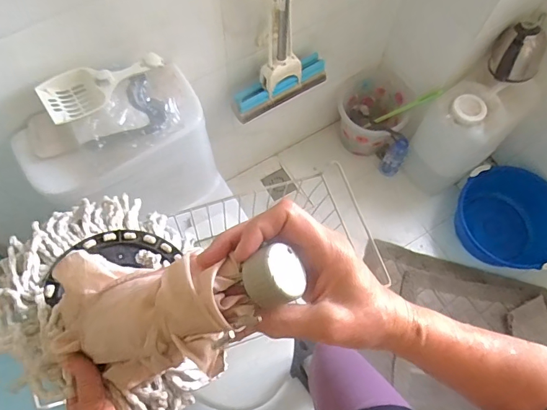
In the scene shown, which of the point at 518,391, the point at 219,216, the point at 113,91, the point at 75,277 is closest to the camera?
the point at 518,391

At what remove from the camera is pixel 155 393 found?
0.401 metres

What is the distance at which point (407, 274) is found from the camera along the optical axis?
1.397m

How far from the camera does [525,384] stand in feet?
1.030

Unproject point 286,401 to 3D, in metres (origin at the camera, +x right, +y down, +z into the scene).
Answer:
(0.040, 0.591, 1.262)

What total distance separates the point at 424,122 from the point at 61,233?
114.7cm

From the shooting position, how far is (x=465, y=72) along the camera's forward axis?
1.227m

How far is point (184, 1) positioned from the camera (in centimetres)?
86.5

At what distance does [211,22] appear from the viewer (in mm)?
905

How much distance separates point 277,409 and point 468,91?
109.1cm

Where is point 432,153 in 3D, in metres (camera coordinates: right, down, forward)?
(0.523, -0.170, 1.377)

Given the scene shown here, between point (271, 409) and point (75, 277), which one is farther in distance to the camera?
point (271, 409)

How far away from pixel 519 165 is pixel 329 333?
1.481 metres

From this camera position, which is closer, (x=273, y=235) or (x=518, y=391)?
(x=273, y=235)

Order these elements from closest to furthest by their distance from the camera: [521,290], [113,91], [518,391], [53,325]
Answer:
1. [518,391]
2. [53,325]
3. [113,91]
4. [521,290]

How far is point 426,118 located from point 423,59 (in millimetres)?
189

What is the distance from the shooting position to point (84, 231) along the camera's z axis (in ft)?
1.566

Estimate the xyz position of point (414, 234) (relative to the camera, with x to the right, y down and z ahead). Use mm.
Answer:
(512, 107, 1520)

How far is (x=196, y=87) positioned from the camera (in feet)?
3.354

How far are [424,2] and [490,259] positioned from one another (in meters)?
0.868

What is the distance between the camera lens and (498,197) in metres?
1.447

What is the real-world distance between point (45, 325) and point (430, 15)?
122.7 cm

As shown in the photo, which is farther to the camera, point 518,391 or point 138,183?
point 138,183
